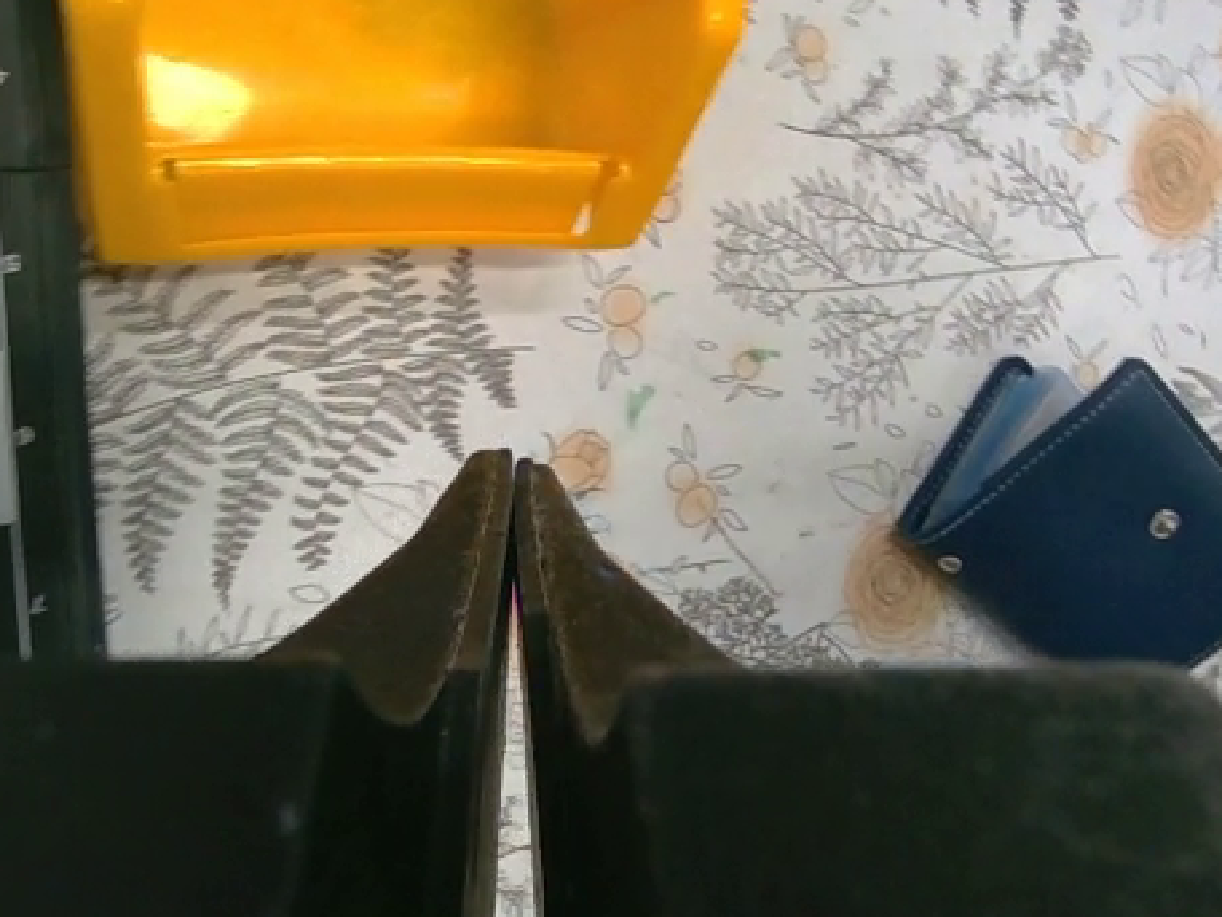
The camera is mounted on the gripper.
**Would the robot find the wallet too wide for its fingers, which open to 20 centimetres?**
Nope.

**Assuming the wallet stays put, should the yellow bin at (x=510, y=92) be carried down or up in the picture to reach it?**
Down.

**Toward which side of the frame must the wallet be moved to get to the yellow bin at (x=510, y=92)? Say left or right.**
Left.

